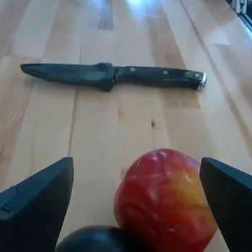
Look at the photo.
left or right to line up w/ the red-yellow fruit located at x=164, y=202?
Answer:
right
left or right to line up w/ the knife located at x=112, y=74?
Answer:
left
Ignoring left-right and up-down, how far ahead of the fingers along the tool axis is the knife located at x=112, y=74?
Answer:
145 mm
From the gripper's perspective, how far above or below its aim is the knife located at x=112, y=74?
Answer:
up 27 mm
